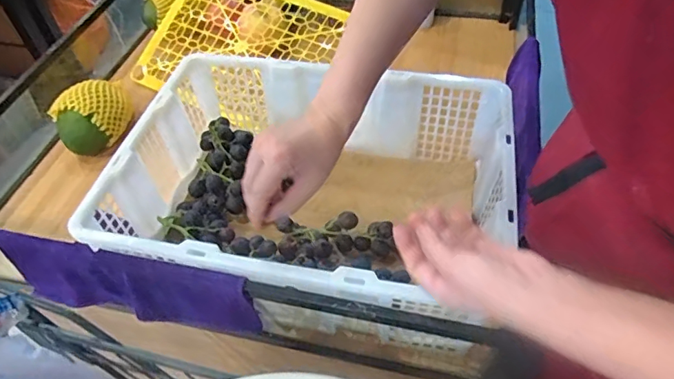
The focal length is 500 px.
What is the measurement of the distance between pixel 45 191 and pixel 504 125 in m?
0.691

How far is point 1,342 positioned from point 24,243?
18.6cm

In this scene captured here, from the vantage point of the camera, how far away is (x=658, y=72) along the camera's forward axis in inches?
9.77

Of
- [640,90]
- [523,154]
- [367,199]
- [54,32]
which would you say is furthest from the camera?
[54,32]

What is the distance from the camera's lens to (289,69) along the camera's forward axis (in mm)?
711

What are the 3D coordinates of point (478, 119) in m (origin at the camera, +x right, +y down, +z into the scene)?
(0.201, -0.099, 0.706)

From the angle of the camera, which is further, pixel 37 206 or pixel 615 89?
pixel 37 206

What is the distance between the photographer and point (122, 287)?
23.12 inches

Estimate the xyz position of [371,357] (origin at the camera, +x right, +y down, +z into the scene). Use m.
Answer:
(0.042, 0.206, 0.607)

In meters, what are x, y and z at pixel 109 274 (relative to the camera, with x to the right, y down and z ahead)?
(-0.266, 0.100, 0.580)

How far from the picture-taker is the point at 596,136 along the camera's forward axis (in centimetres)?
31.5

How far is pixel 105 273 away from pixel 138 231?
0.075 m

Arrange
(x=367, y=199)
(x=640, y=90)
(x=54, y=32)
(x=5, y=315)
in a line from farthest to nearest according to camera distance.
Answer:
(x=54, y=32) → (x=367, y=199) → (x=5, y=315) → (x=640, y=90)

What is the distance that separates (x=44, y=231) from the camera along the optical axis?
28.78 inches

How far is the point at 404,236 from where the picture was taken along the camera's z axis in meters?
0.455

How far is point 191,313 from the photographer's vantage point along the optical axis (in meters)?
0.580

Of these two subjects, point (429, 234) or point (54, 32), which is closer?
point (429, 234)

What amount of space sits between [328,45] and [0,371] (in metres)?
0.668

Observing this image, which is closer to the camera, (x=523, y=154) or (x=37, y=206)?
(x=523, y=154)

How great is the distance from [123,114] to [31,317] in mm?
476

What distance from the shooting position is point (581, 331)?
332 millimetres

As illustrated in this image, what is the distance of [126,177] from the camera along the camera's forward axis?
0.598m

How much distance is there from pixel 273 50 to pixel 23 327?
60.7 centimetres
